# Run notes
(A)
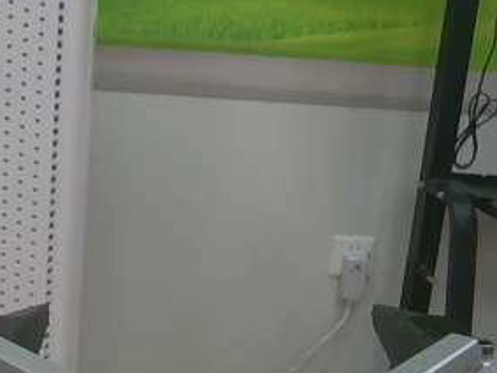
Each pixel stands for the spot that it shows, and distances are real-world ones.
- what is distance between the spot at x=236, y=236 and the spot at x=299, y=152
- Approximately 0.7 feet
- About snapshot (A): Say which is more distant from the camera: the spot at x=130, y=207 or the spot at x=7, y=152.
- The spot at x=130, y=207
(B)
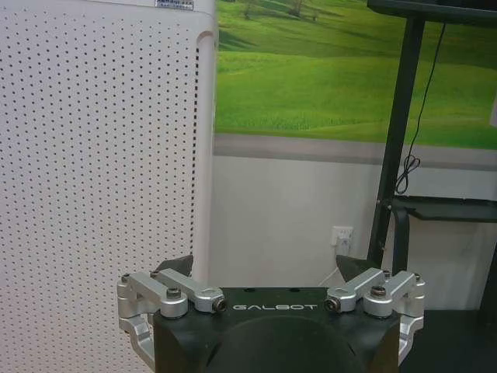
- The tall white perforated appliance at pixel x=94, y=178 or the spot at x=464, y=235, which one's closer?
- The tall white perforated appliance at pixel x=94, y=178
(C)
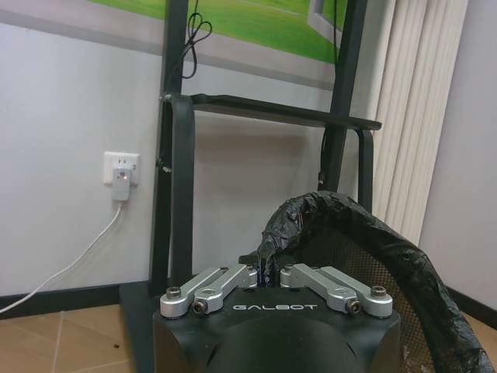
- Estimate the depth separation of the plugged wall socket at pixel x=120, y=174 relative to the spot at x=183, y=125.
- Approximately 0.6 feet
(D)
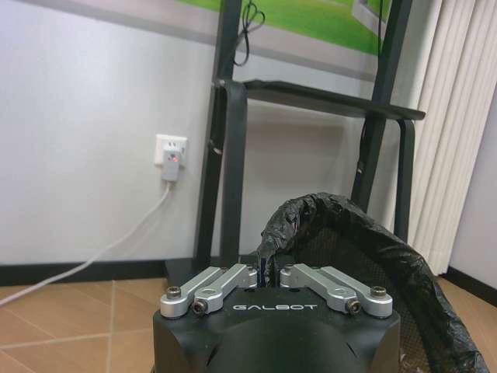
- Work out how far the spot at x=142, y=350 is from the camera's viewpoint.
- Approximately 2.1 feet
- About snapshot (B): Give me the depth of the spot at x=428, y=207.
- Approximately 3.3 feet
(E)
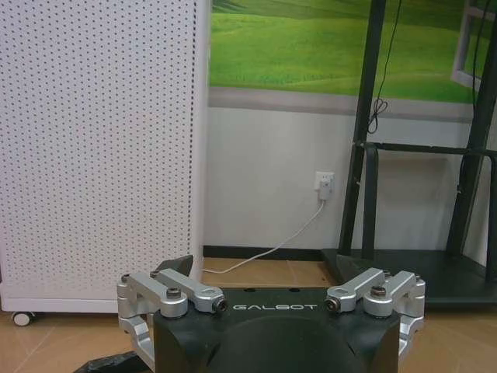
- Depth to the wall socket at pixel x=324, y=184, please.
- Approximately 4.5 feet
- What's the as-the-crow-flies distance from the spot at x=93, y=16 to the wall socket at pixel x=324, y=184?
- Approximately 3.4 feet
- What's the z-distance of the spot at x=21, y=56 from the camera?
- Approximately 2.4 feet
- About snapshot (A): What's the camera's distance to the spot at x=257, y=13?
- Approximately 4.2 feet
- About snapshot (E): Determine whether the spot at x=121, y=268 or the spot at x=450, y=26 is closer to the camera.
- The spot at x=121, y=268
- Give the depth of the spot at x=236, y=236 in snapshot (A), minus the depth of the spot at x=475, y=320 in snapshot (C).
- 1.2 feet
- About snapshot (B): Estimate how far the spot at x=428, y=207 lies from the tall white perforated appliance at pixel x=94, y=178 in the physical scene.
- Approximately 3.3 feet
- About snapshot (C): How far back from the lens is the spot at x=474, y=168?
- Approximately 3.4 feet
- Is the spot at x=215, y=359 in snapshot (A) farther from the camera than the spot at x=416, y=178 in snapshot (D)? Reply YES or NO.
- YES
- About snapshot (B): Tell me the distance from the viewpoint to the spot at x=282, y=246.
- Approximately 4.1 feet
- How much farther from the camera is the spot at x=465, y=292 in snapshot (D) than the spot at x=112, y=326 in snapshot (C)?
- 1.2 feet
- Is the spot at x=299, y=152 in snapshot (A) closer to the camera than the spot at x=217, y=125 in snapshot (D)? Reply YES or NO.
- NO
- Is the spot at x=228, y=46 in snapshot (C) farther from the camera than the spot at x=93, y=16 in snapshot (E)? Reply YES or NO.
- YES
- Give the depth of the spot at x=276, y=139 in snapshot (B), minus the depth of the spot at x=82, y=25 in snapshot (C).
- 1.5 feet
